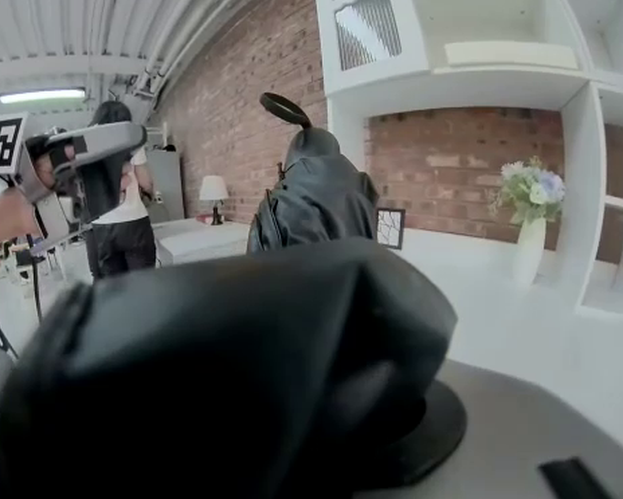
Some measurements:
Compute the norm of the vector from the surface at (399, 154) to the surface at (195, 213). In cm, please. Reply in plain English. As the crow flies, the surface at (399, 154) to the surface at (195, 213) is 212.1 cm.
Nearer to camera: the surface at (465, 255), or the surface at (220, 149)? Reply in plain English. Between the surface at (465, 255) and the surface at (220, 149), the one that comes first in depth is the surface at (465, 255).
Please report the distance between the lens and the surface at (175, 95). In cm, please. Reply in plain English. The distance between the lens and the surface at (175, 95) is 191.3 cm.
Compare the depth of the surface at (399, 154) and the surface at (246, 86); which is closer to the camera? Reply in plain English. Of the surface at (399, 154) and the surface at (246, 86), the camera is closer to the surface at (399, 154).
